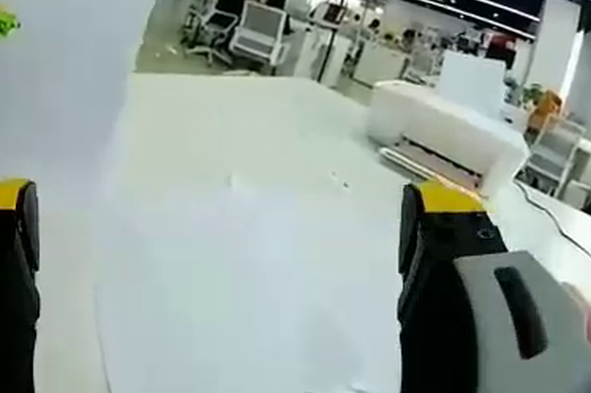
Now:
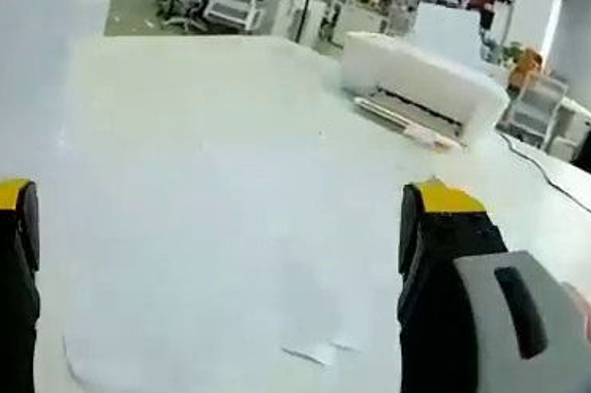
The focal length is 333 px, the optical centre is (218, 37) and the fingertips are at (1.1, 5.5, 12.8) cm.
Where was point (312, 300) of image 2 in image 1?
[333, 349]
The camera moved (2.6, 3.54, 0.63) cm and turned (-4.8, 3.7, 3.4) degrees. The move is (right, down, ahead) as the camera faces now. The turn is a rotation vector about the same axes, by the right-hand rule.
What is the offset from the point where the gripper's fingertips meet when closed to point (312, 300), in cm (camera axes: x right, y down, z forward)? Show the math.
In image 1: (333, 349)
Lens distortion: too large to triangulate
Depth ~ 20.0 cm
Right of the camera ~ 7.6 cm
Down from the camera ~ 21.5 cm
From the fingertips = (right, down, depth) - fingertips = (7.6, 21.5, 20.0) - (1.1, 5.5, 12.8) = (6.5, 16.0, 7.2) cm
Would the fingertips close on that exact spot? no
